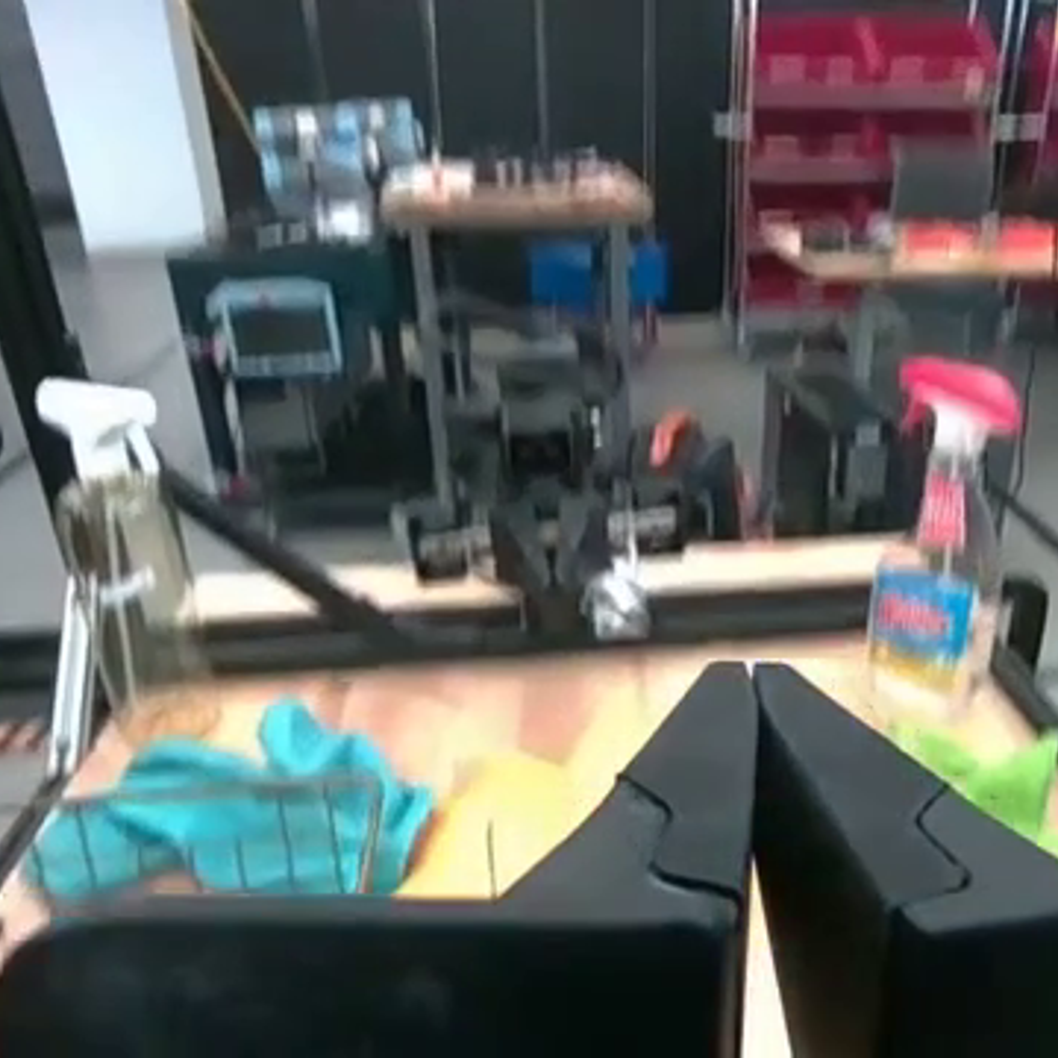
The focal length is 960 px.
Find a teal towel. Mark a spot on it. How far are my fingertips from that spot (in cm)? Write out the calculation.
Where the fingertips would meet: pixel (755, 697), depth: about 10.9 cm
Teal towel: pixel (254, 824), depth: about 61.2 cm
Forward = object depth - fingertip depth = 61.2 - 10.9 = 50.3 cm
Right of the fingertips: about -27.4 cm
Down from the fingertips: about 16.8 cm
Straight-line distance = sqrt(forward^2 + right^2 + down^2) = sqrt(50.3^2 + (-27.4)^2 + 16.8^2) = 59.7 cm
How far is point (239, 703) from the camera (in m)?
0.768
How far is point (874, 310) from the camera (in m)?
3.379
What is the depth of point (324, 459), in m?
2.955
